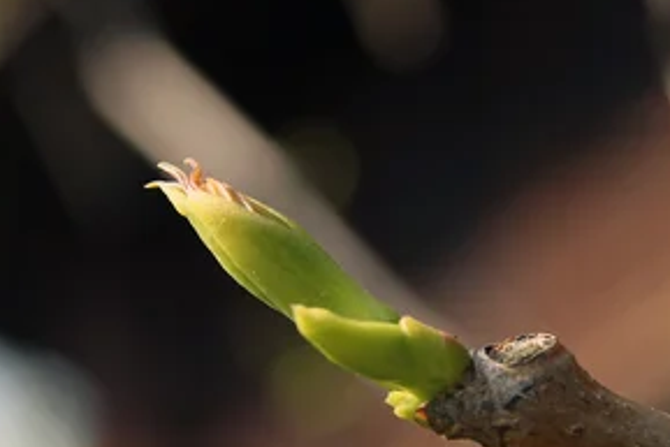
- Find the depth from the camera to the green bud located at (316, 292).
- 0.127 metres
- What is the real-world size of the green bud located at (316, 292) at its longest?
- 0.023 metres
